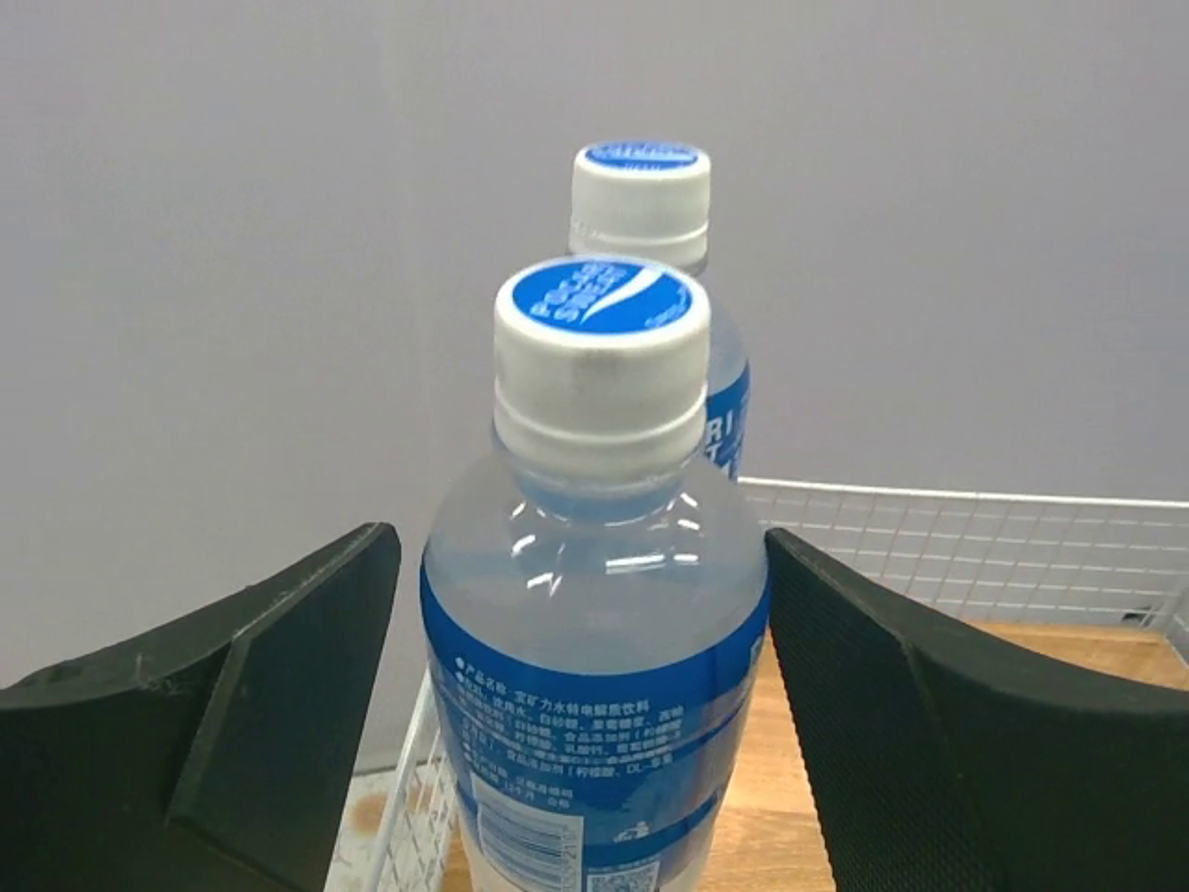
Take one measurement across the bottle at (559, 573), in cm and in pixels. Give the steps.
True size ≈ 6.0 cm
Edges: (422, 573), (766, 573)
Size in the image = 766 - 422 = 344 px
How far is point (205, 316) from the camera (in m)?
0.441
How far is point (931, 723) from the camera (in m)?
0.074
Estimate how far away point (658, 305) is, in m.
0.100
